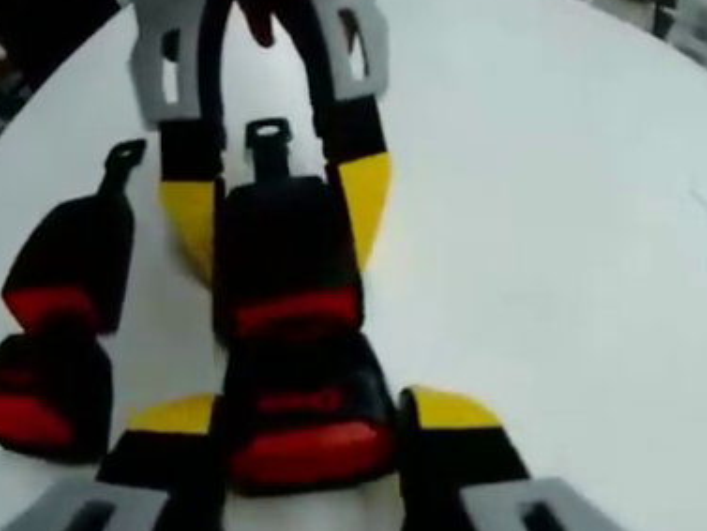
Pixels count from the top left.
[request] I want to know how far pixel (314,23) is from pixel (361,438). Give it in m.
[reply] 0.135
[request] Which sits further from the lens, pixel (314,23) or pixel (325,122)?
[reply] pixel (325,122)
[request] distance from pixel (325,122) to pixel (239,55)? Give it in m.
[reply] 0.281
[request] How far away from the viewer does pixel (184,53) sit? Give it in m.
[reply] 0.119
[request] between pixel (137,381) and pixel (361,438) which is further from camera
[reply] pixel (137,381)
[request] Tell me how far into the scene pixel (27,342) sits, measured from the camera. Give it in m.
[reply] 0.106
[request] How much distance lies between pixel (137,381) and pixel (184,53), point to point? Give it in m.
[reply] 0.125
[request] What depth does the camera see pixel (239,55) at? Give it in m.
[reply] 0.349
